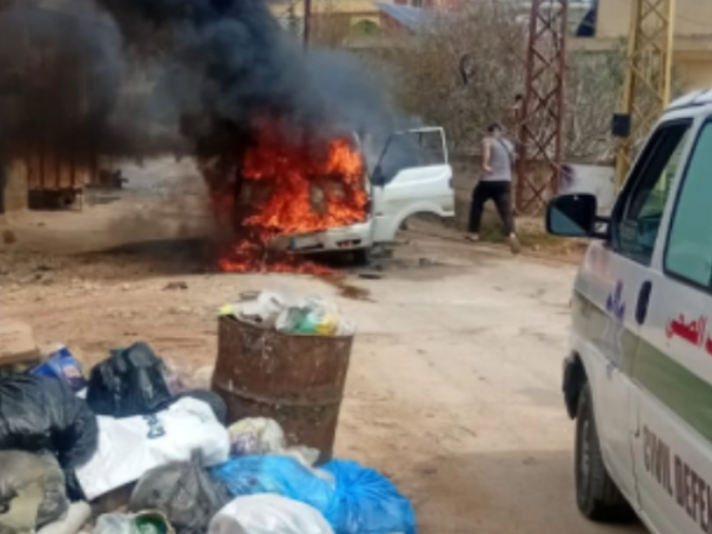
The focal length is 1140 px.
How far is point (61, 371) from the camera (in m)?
6.002
